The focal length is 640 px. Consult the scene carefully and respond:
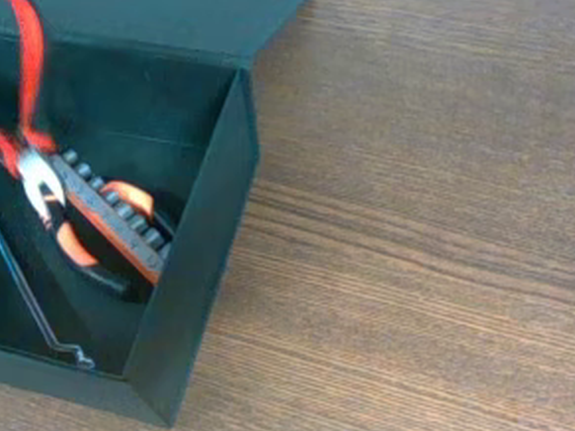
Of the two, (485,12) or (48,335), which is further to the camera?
(485,12)

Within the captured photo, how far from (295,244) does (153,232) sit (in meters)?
0.08

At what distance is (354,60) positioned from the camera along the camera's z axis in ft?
1.51

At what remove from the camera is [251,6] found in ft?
1.43

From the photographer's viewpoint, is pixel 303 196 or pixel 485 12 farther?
pixel 485 12

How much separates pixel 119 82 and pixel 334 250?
0.537 ft

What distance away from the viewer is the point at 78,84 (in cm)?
39.5

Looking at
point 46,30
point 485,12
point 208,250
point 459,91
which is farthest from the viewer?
point 485,12

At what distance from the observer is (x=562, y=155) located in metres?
0.41

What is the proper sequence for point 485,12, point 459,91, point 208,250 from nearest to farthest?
point 208,250 → point 459,91 → point 485,12

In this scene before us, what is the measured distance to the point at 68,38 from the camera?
36.8 cm

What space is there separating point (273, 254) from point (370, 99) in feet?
0.44

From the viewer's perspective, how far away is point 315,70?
458 millimetres

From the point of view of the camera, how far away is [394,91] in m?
0.44

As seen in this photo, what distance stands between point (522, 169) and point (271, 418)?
21.8 cm

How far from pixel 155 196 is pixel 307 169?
0.10 m

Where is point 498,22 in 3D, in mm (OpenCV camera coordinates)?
(152, -138, 474)

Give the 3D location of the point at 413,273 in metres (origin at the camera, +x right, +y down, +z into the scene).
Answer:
(0.072, 0.034, 0.372)

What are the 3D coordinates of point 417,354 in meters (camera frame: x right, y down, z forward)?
(0.070, 0.076, 0.347)

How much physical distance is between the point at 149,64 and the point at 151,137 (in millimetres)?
69

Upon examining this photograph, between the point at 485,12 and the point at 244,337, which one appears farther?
the point at 485,12

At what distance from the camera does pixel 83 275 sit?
0.37 metres

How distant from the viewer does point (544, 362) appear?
0.34 meters
